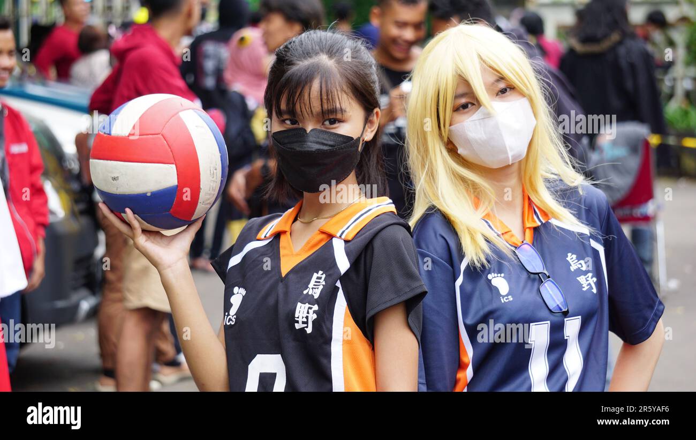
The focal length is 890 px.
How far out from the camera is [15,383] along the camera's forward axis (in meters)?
5.82

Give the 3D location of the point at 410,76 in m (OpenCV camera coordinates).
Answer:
(0.25, -0.58, 3.62)

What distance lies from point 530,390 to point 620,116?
5.62 meters

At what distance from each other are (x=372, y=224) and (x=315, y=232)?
18 cm

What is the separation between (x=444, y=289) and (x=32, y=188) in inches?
117

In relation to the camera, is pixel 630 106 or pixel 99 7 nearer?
pixel 630 106

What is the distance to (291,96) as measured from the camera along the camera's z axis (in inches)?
96.3

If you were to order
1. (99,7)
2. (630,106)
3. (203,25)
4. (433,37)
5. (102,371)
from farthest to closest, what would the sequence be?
(99,7) → (203,25) → (630,106) → (102,371) → (433,37)

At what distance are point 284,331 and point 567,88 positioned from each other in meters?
3.40

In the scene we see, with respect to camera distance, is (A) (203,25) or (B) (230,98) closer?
(B) (230,98)

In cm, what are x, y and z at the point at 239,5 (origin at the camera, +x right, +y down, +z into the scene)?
(-119, -234, 967)

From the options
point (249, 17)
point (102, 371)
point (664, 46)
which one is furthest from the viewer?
point (664, 46)

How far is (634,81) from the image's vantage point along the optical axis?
750cm

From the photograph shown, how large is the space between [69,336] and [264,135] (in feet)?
8.04

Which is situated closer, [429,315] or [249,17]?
[429,315]

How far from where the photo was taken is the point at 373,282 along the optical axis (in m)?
2.28

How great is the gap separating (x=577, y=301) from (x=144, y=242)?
4.11 ft

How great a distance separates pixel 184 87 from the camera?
198 inches

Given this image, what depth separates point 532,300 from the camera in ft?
8.30

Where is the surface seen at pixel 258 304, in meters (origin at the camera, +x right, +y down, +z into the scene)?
(-0.24, 0.23, 2.39)

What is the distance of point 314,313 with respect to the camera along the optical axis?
7.48 feet

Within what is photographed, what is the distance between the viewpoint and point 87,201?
6.17 metres

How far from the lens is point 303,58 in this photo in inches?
98.4
